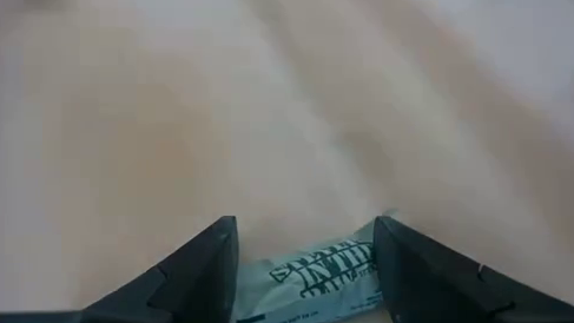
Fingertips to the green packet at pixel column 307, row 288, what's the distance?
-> 17 millimetres.
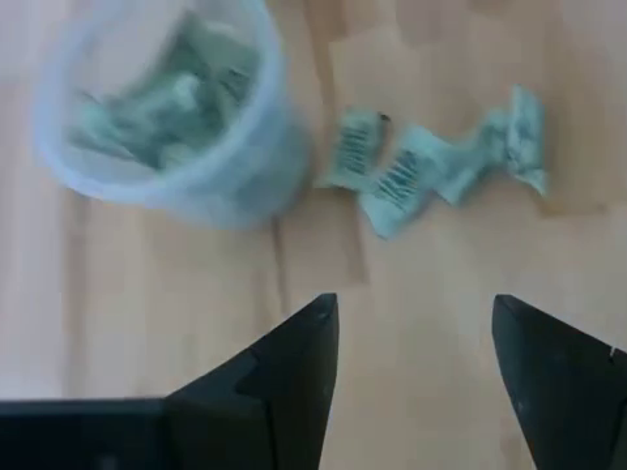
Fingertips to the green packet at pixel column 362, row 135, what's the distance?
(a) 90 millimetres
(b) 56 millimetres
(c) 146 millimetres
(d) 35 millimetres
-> (c) 146 millimetres
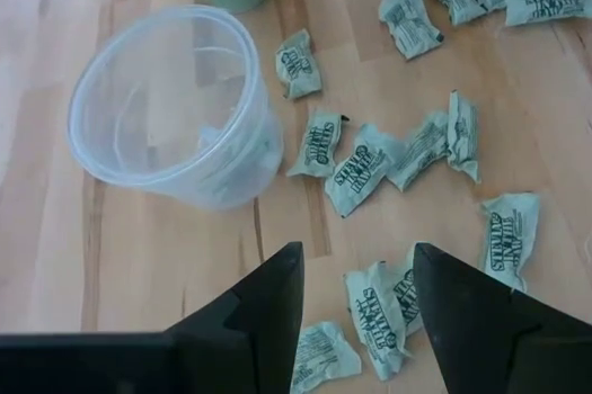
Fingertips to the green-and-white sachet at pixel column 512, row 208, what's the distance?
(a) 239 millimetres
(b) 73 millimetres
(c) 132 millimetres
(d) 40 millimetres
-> (c) 132 millimetres
